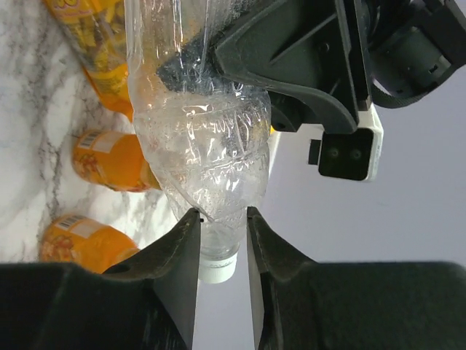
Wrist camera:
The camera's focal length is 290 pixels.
**Question:** What depth direction, closer to the camera or farther from it, takes the white cap near [214, 271] to the yellow candy bag near [91, 23]?
**Answer:** farther

**Question:** to avoid bumping into the yellow candy bag near [91, 23], should the gripper go left or right?
**Answer:** right

**Question:** The white cap near [214, 271] is the destination. Which way should the orange bottle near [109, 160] be pushed: left or right?
**Answer:** right

**Question:** Is the orange bottle supposed to come closer to the camera or go farther from the camera to get to the white cap near [214, 271]?
**Answer:** closer

**Question:** Down or up in the picture: which way must the yellow candy bag near [91, 23] go to end up at the white cap near [214, 271]?
**Answer:** down

**Question:** Vertical direction only, in the image: which way is the orange bottle from the yellow candy bag near [91, 23], up or down?
**Answer:** down

